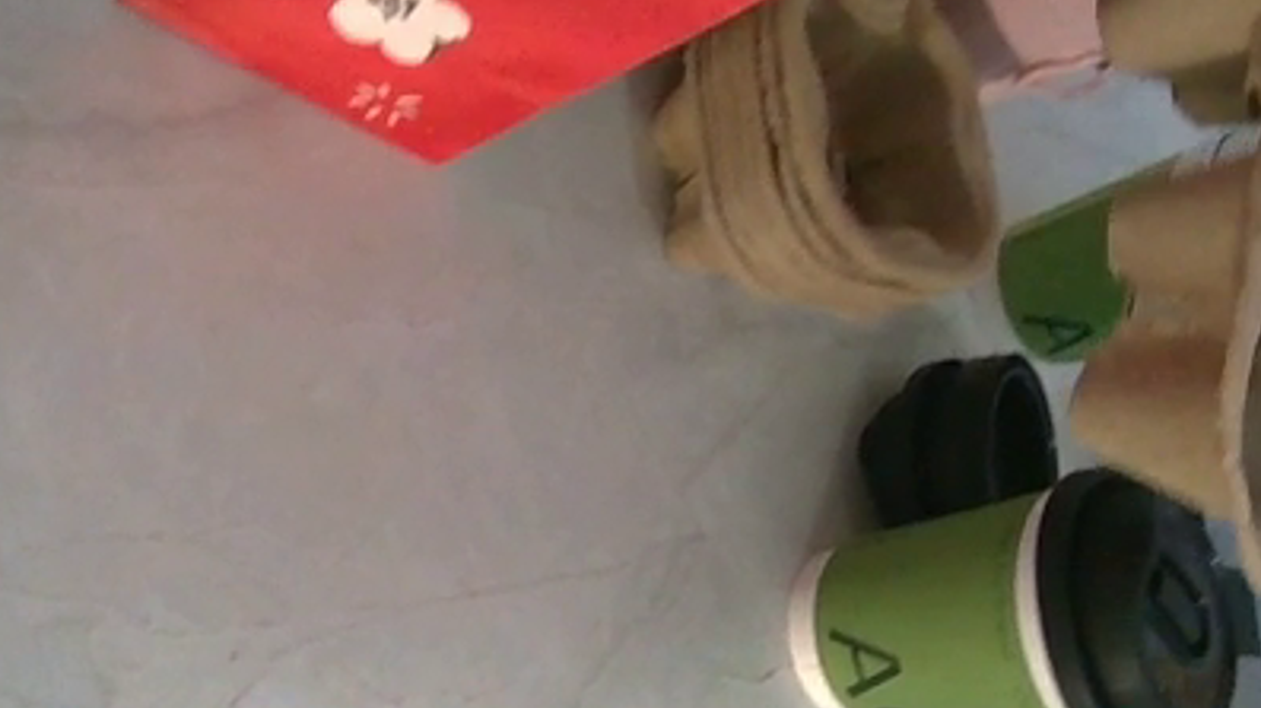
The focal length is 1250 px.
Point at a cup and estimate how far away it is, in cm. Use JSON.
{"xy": [1059, 617], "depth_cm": 34.4}
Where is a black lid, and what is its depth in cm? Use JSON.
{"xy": [1135, 617], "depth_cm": 33.9}
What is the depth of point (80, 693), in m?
0.287
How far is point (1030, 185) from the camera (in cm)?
61.4
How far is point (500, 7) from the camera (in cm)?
31.2
